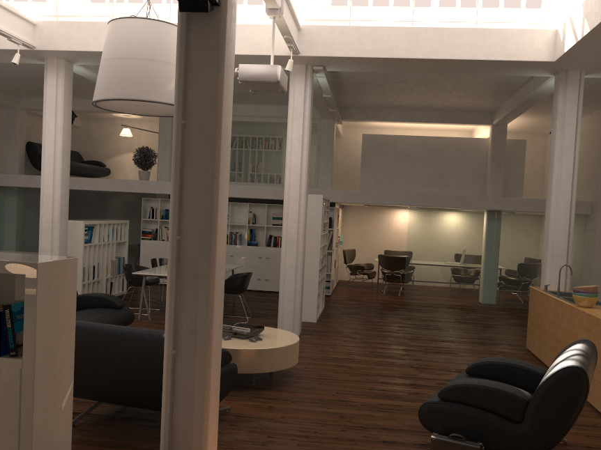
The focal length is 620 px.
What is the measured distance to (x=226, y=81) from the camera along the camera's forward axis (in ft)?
17.0

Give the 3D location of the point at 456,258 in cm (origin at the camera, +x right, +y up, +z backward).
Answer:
(425, -92, -1681)

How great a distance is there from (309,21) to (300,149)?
243 cm

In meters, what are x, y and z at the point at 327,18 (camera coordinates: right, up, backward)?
(0.50, 3.86, -11.63)

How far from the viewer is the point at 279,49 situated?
419 inches

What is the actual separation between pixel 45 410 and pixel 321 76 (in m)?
8.94

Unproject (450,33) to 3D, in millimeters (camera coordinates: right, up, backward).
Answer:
(2476, 3178, -10302)

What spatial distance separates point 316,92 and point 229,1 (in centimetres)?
890

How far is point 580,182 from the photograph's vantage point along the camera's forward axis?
670 inches

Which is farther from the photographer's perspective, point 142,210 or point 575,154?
point 142,210

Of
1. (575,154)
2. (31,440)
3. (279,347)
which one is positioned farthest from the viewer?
(575,154)

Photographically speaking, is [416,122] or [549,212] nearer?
[549,212]

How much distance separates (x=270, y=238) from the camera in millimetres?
17475

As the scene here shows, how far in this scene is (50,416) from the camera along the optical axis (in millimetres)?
4248

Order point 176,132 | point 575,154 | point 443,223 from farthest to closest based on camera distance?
point 443,223
point 575,154
point 176,132

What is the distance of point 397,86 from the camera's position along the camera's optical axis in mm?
14368

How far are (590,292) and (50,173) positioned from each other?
964 cm

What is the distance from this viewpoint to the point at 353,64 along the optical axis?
11.1 m

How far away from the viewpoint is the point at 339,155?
2159 centimetres

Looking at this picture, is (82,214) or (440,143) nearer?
(440,143)

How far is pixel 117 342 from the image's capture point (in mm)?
5873

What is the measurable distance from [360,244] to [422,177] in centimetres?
439

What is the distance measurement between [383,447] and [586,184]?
12805 mm
